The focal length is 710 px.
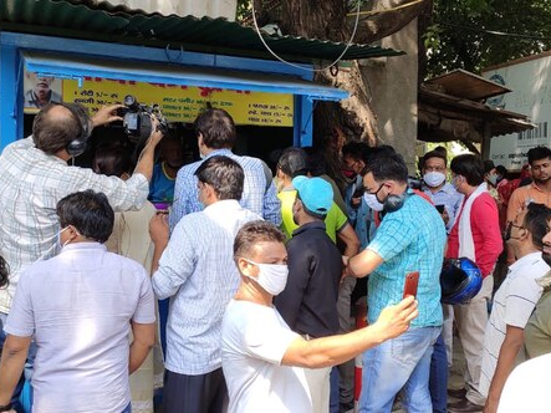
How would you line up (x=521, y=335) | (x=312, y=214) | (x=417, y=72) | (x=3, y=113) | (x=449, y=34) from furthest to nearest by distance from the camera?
(x=449, y=34)
(x=417, y=72)
(x=3, y=113)
(x=312, y=214)
(x=521, y=335)

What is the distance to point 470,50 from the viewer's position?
44.7 feet

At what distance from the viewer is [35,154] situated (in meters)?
3.81

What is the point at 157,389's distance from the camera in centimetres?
535

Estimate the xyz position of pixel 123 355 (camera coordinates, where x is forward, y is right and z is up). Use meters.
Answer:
(3.27, -0.68, -0.67)

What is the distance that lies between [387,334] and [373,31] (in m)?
5.00

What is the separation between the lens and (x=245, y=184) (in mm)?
4336

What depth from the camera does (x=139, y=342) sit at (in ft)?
11.1

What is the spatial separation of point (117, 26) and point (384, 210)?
2.32 meters

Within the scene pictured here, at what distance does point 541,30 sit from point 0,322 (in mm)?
12391

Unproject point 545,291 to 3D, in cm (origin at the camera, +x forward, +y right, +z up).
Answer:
(294, 114, -36)

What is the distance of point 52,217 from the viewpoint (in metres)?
3.77

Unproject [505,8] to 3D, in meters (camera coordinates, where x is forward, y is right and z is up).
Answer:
(12.81, 4.22, 3.64)

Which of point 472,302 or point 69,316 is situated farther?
point 472,302

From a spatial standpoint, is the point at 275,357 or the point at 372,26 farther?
the point at 372,26

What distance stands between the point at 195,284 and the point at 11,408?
3.29 feet

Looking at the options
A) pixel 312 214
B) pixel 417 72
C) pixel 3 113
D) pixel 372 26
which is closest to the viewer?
pixel 312 214

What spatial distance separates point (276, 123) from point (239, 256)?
3.21 meters

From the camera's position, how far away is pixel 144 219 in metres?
4.66

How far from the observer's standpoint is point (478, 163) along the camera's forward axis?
580cm

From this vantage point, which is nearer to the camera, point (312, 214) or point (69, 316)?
point (69, 316)

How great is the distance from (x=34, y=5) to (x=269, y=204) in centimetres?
185

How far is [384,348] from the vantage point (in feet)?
12.6
